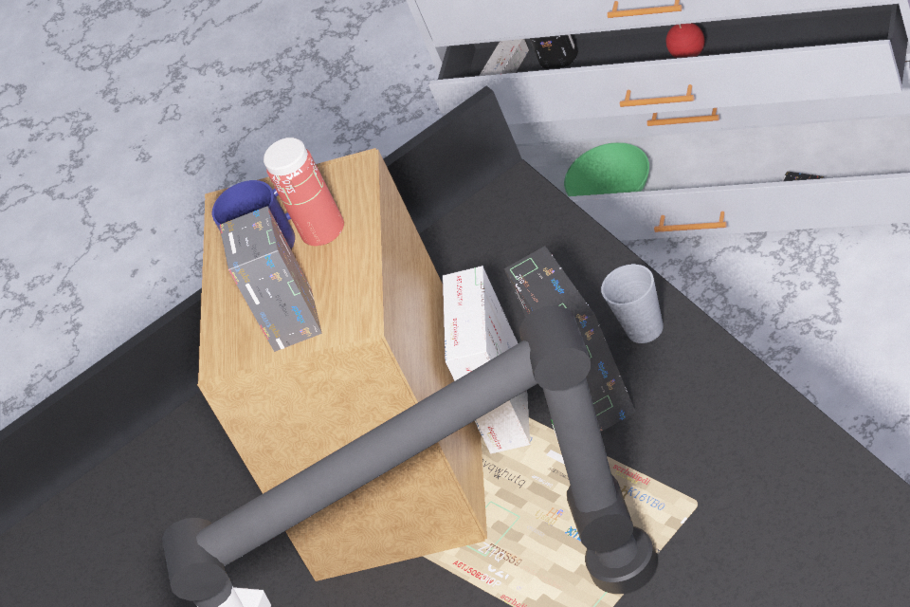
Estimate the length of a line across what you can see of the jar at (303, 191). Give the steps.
Physical size ≈ 5.9 cm
Endpoints: (283, 202), (323, 181)
Size in the image = √((323 - 283)² + (202 - 181)²) = 45 px
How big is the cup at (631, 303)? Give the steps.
Physical size ≈ 11.2 cm
Endpoints: (623, 265), (640, 342)
Size in the image = √((640 - 623)² + (342 - 265)²) = 79 px
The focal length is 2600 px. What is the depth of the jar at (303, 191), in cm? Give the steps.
Distance = focal length × physical size / size in the image = 2600 × 5.9 / 45 = 340.9 cm
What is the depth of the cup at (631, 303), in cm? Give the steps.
Distance = focal length × physical size / size in the image = 2600 × 11.2 / 79 = 368.6 cm
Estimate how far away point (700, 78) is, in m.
4.455
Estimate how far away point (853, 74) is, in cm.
437.5
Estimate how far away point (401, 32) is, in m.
5.364
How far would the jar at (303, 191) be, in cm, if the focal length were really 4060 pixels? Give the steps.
Distance = focal length × physical size / size in the image = 4060 × 5.9 / 45 = 532.3 cm
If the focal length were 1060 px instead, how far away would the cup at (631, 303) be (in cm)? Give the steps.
Distance = focal length × physical size / size in the image = 1060 × 11.2 / 79 = 150.3 cm
